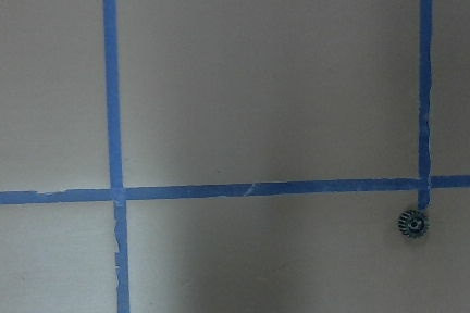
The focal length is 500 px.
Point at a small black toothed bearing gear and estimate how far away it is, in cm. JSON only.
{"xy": [411, 222], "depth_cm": 40.3}
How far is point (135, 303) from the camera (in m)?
0.406
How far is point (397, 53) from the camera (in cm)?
39.4
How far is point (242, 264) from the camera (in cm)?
40.5
